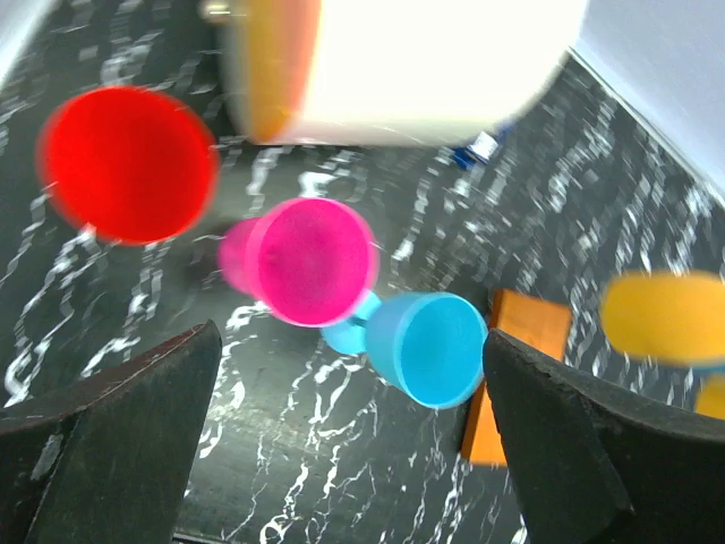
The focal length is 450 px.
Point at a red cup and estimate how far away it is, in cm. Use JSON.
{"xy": [129, 159], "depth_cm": 25.0}
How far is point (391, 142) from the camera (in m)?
0.339
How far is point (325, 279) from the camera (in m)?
0.324
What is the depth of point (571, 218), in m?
0.607
